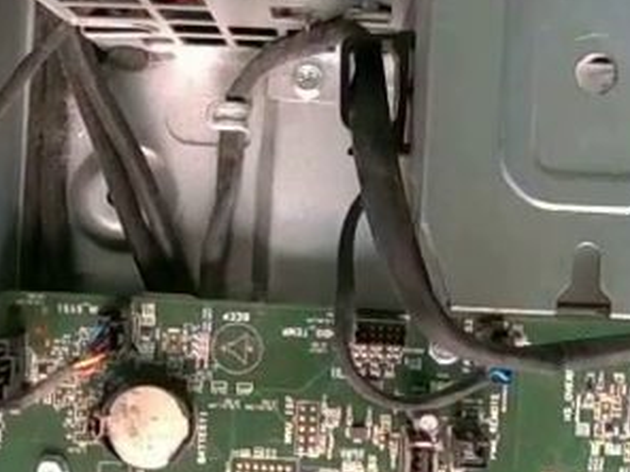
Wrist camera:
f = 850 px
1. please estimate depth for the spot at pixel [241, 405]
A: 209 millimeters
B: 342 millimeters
A
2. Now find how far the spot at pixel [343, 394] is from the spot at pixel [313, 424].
10 millimeters
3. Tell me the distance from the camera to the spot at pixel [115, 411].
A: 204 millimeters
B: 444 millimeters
A
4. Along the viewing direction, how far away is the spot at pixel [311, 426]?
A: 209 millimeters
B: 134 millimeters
A
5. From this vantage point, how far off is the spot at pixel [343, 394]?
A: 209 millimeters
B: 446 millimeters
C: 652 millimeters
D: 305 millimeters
A
